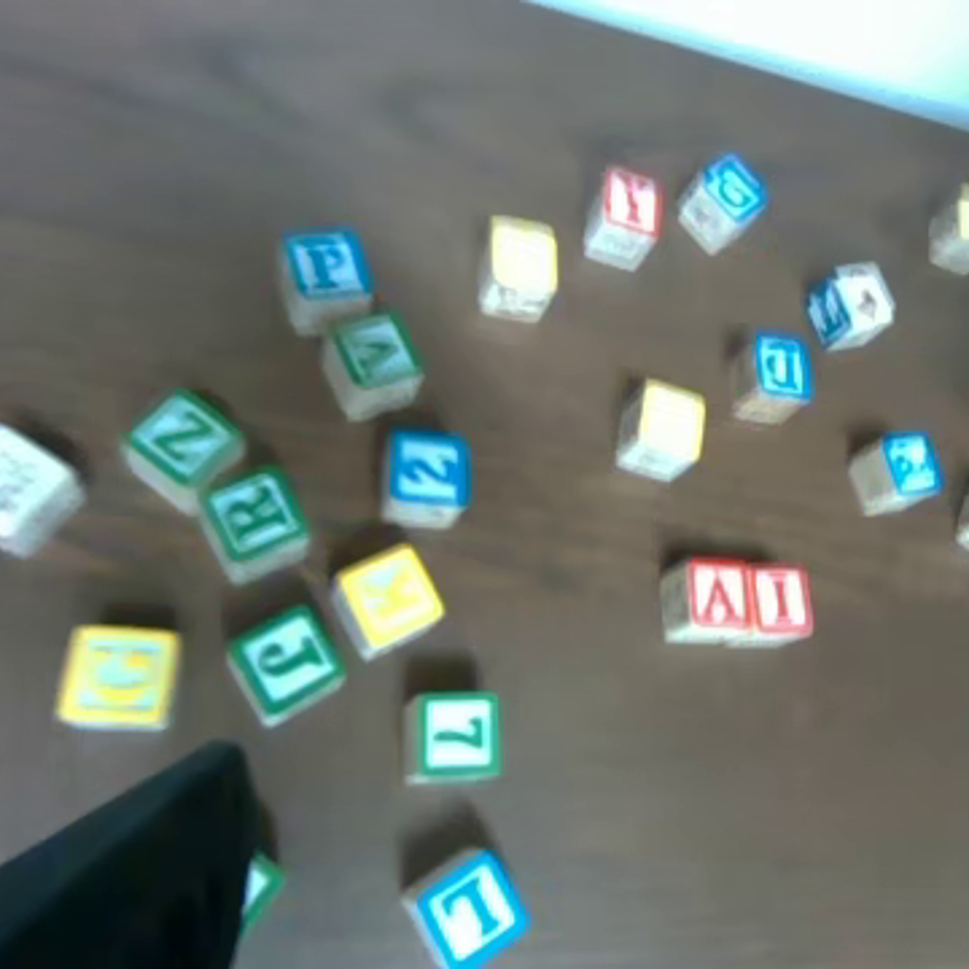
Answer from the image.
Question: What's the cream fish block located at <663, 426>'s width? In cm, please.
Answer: It's about 3.7 cm across.

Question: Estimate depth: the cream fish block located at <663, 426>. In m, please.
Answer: That's 0.396 m.

